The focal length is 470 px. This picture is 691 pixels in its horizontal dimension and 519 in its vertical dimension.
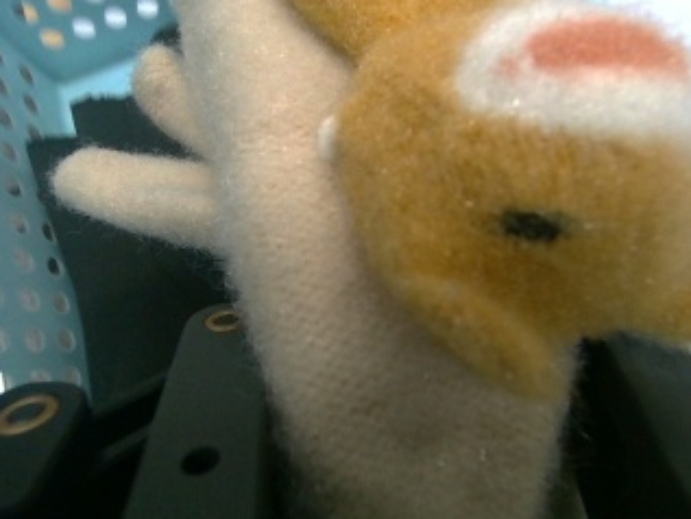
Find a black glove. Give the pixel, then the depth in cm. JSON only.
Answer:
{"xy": [127, 315], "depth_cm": 17.7}

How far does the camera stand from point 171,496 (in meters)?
0.052

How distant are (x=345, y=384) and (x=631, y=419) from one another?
3.8 centimetres

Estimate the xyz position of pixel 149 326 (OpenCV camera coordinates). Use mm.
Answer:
(-71, 24, 175)

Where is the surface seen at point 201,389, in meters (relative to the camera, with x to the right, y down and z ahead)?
(-0.020, 0.018, 0.067)

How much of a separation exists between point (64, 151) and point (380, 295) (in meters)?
0.177

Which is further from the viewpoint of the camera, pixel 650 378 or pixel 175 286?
pixel 175 286

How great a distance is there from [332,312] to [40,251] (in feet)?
0.562

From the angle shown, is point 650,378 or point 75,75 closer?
point 650,378

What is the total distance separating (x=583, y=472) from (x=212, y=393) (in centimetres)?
5.7

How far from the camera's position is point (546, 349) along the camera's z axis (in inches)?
2.44

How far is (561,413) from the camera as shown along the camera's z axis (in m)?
0.066

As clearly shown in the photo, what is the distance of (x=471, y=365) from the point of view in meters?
0.062

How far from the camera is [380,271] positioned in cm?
6.3

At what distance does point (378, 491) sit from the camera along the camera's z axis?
6.5 cm

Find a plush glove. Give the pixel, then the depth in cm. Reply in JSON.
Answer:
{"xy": [367, 282], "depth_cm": 6.5}

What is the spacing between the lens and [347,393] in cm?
6.5

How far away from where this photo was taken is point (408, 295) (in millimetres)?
61

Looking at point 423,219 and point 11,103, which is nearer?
point 423,219
